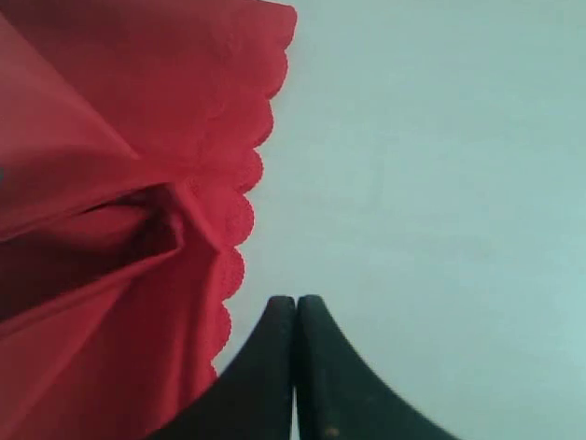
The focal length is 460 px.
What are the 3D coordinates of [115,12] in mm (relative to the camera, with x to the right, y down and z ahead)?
(-122, -142, 313)

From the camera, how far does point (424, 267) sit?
0.32 meters

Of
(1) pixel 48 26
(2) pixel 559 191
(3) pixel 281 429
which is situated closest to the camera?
(3) pixel 281 429

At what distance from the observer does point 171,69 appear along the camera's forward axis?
31.3 centimetres

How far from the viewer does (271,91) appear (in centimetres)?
32.4

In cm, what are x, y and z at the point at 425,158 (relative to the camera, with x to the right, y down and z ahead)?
(9.7, -4.5, 33.6)

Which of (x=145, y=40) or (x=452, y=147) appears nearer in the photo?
(x=145, y=40)

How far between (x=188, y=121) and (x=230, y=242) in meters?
0.09

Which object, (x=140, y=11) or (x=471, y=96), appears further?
(x=471, y=96)

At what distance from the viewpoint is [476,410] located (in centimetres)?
31.1

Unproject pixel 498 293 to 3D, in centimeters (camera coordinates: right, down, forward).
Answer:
(14.3, 5.1, 32.4)

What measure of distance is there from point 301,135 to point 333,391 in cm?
27.0

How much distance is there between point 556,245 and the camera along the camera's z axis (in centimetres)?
33.2

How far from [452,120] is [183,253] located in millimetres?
217

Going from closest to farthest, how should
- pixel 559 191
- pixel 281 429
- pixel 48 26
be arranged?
pixel 281 429, pixel 48 26, pixel 559 191

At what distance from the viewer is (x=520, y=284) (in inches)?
12.82

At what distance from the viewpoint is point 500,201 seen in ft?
1.10

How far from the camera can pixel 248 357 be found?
0.285 ft

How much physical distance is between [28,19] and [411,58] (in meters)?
0.27

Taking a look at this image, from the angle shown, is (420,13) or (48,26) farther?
(420,13)

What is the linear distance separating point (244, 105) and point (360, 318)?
16.7cm

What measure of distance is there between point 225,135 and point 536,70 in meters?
0.24

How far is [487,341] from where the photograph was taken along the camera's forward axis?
318 mm
